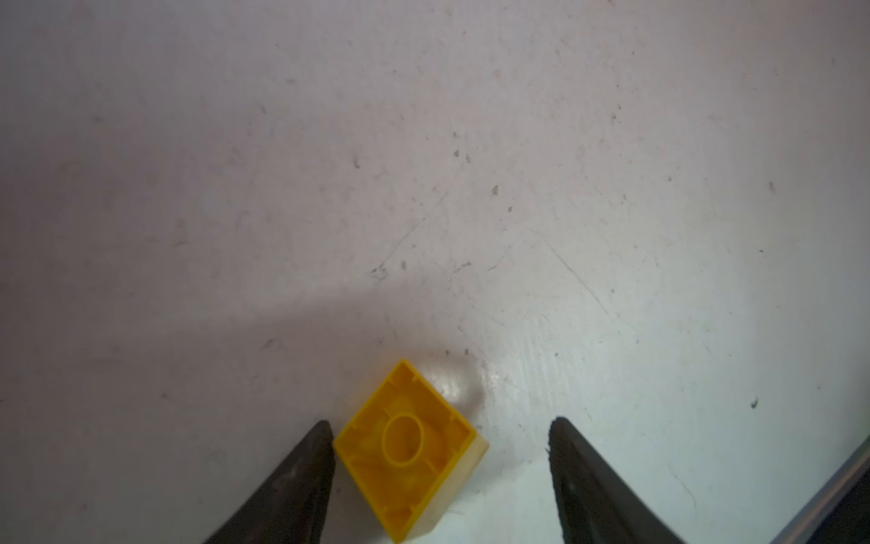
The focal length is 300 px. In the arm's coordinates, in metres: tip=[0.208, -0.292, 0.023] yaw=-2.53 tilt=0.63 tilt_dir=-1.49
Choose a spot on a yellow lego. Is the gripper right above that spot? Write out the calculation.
Yellow lego: at (409, 448)
Going straight down, the gripper lands at: (435, 443)
Offset right in the picture ≈ -0.009 m
Offset up in the picture ≈ 0.003 m
Picture right, in the arm's axes = (cos(yaw), sin(yaw)) = (cos(-2.53), sin(-2.53)) = (-0.819, -0.574)
Picture up, in the arm's axes = (-sin(yaw), cos(yaw)) = (0.574, -0.819)
Move = offset right · picture right + offset up · picture up = -0.009 · (-0.819, -0.574) + 0.003 · (0.574, -0.819) = (0.009, 0.003) m
Target = tip + move = (0.208, -0.292) + (0.009, 0.003) = (0.217, -0.289) m
Length of the move = √(0.009² + 0.003²) = 0.009 m
Lined up (within 0.02 m)? 0.009 < 0.02, so yes
